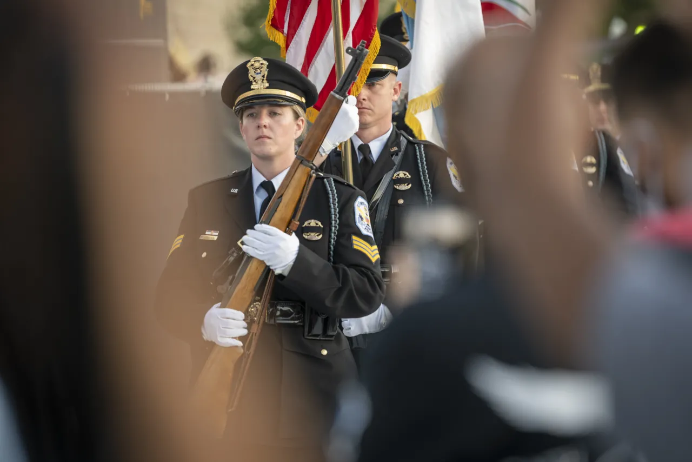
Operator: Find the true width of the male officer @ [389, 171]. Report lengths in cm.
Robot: 43
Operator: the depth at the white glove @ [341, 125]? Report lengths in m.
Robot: 3.77
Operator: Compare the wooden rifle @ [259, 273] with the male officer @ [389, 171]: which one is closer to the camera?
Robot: wooden rifle
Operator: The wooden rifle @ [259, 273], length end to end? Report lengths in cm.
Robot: 106
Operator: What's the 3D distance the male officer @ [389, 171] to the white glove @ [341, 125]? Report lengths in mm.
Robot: 597
